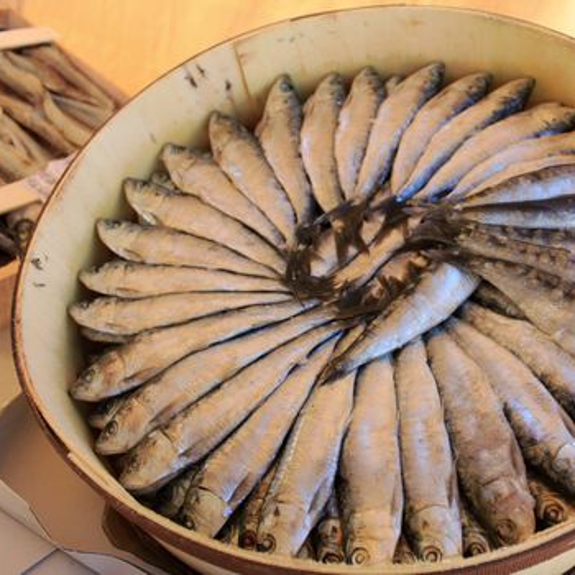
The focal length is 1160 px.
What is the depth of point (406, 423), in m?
0.710
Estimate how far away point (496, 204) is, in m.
0.790
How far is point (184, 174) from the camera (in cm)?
87.3
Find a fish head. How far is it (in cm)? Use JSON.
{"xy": [506, 510], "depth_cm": 67.0}
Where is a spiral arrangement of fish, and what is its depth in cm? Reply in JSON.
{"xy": [395, 319], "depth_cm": 74.1}
